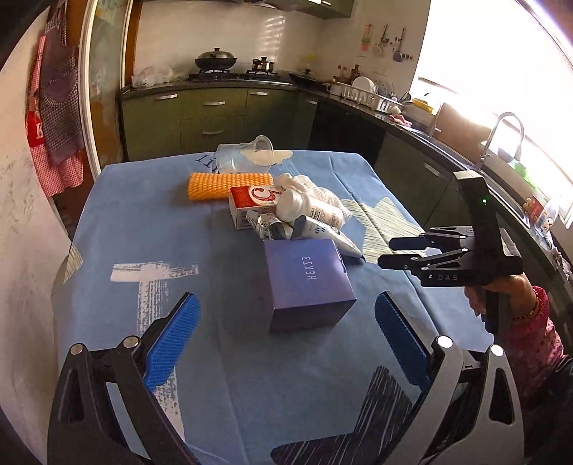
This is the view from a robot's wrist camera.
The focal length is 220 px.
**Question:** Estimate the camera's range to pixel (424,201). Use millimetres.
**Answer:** Around 822 millimetres

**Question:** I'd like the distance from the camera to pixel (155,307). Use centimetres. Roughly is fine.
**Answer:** Around 20 centimetres

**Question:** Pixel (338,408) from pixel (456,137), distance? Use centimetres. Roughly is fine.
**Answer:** Around 146 centimetres

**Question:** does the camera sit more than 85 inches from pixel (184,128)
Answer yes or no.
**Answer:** No

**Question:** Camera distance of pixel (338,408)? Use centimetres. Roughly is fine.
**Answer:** Around 15 centimetres

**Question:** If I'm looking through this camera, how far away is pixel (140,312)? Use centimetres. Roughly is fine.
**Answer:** Around 19 centimetres

